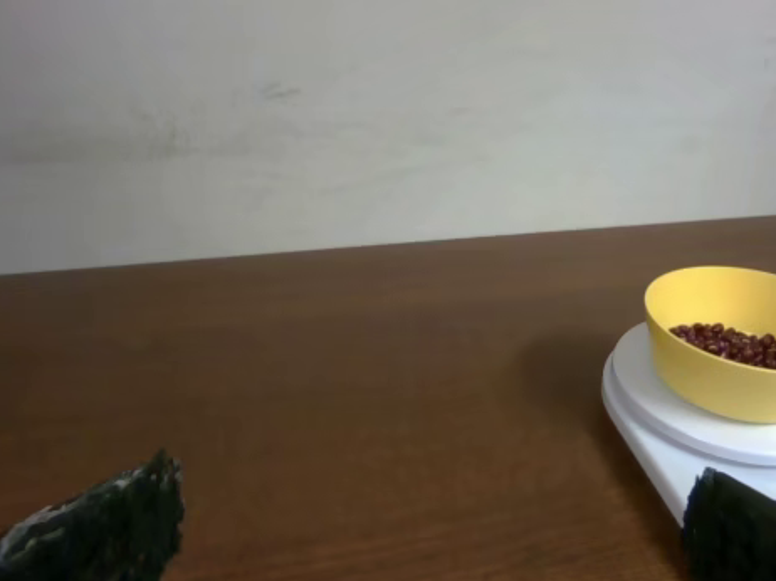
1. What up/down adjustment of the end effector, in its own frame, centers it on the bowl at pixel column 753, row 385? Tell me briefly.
It's 89 mm down in the gripper's frame.
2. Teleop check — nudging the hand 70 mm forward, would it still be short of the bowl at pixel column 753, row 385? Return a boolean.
true
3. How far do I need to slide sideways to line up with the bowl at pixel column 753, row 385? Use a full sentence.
The side-to-side move that centers the gripper on the bowl at pixel column 753, row 385 is 161 mm right.
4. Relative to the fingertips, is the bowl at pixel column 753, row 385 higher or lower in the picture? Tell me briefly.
The bowl at pixel column 753, row 385 is higher in the picture.
